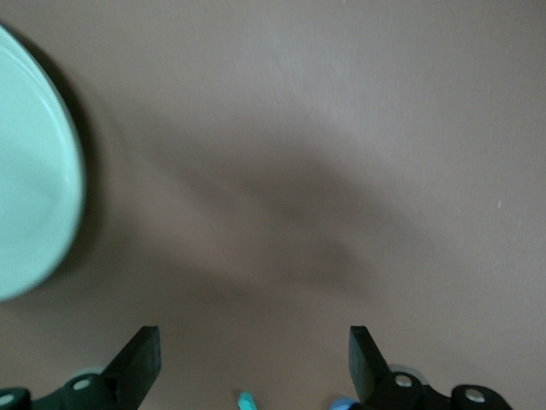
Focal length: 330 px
offset to the green plate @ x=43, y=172, gripper frame	left 14.9 centimetres / up 8.1 centimetres / forward 6.7 centimetres
